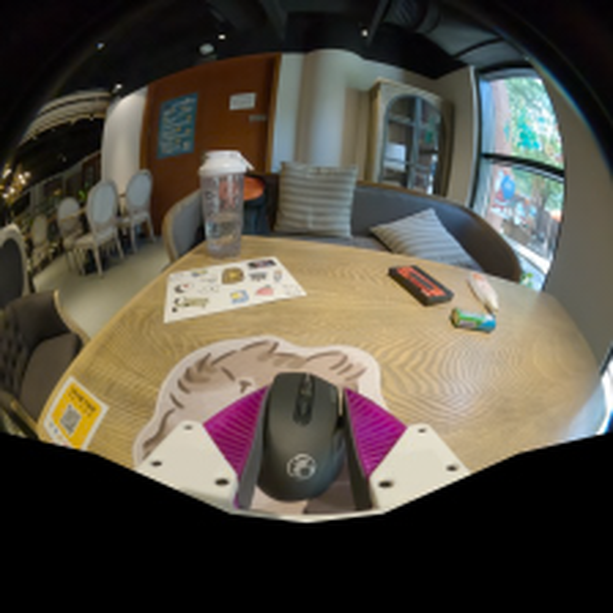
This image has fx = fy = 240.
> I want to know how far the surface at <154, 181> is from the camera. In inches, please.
96.3
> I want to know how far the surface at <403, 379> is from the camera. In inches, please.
9.6
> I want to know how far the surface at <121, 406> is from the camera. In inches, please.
6.8
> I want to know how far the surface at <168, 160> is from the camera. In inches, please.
90.1
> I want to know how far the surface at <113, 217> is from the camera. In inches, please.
72.9
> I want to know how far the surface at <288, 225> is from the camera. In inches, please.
49.8
